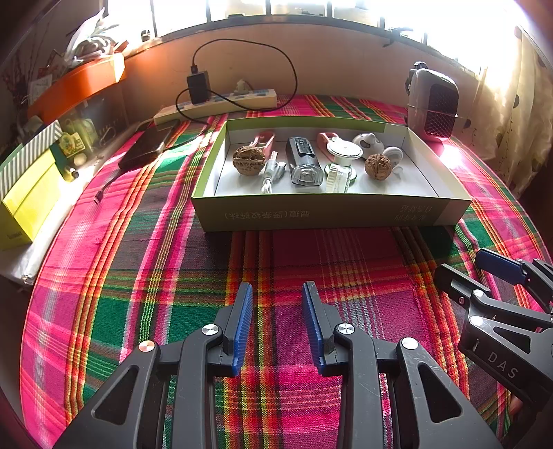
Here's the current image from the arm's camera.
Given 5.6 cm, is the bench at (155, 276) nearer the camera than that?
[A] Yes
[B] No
B
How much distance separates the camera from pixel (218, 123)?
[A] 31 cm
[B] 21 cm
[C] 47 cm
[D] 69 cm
A
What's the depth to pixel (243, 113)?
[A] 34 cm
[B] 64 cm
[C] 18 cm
A
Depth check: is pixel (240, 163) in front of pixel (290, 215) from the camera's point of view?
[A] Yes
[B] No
B
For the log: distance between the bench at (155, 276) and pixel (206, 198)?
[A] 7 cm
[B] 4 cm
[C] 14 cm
A
